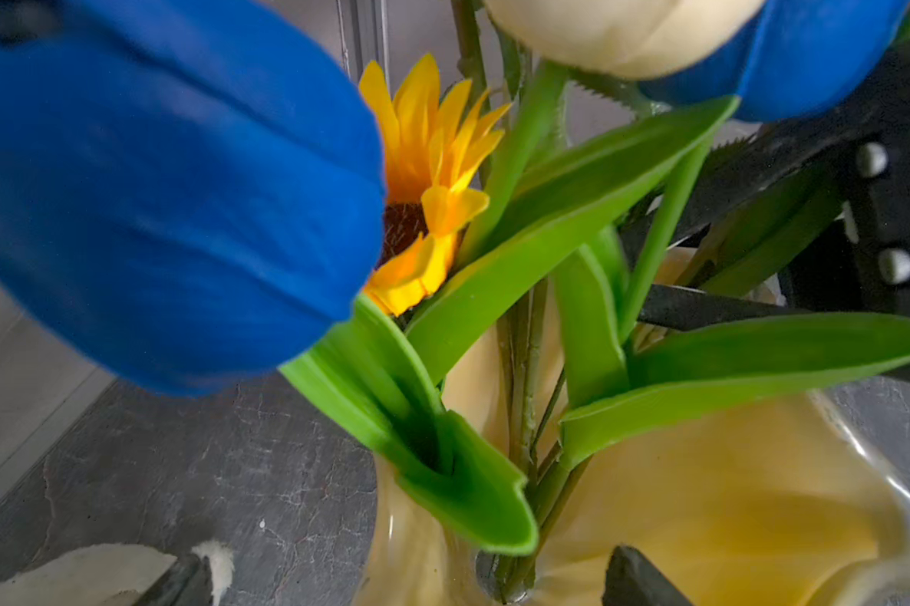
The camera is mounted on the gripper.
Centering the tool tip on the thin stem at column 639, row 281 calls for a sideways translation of 5.2cm right.
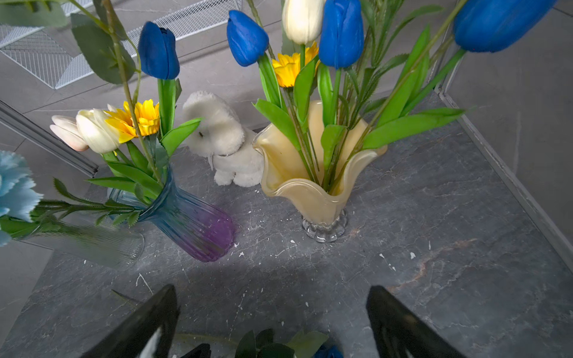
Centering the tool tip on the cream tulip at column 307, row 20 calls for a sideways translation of 2.2cm right.
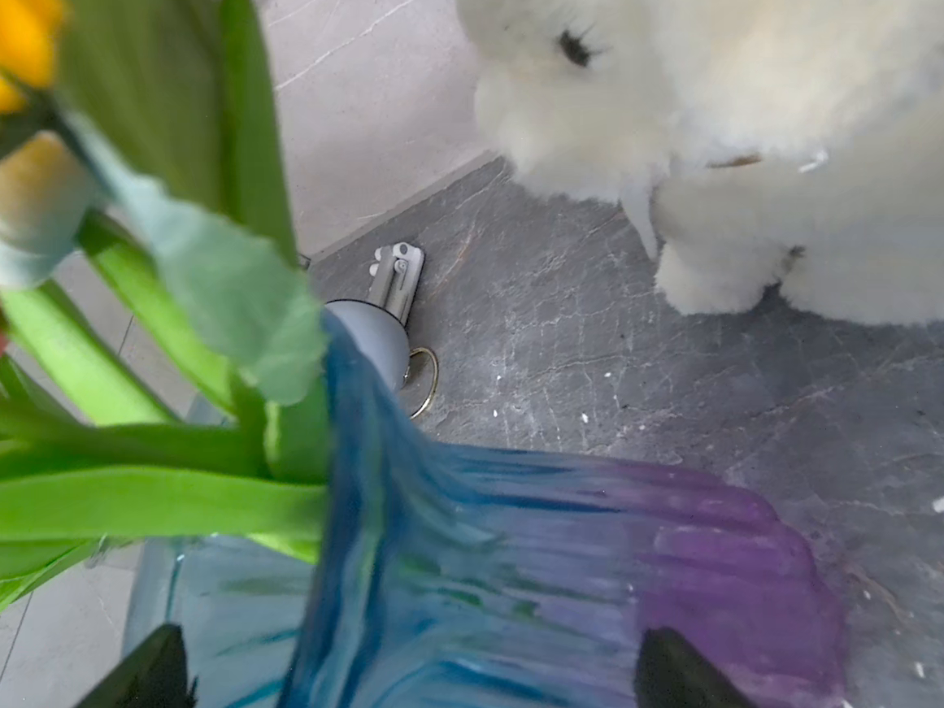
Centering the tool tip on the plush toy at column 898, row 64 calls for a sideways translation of 8.4cm right.
